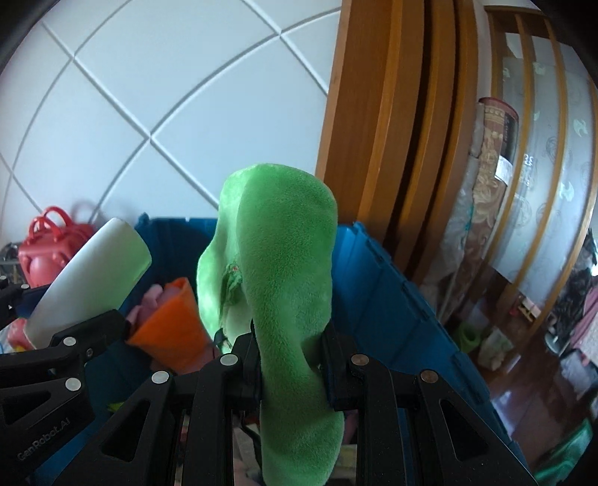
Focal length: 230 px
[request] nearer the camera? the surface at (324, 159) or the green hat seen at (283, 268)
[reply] green hat seen at (283, 268)
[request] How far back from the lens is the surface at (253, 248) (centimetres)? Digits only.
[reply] 9.6
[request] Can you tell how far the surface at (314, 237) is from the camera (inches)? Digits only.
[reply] 4.0
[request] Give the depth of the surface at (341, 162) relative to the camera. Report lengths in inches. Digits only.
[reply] 19.3
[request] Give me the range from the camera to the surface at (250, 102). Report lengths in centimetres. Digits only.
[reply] 45.8
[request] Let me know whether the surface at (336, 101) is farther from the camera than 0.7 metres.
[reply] No.
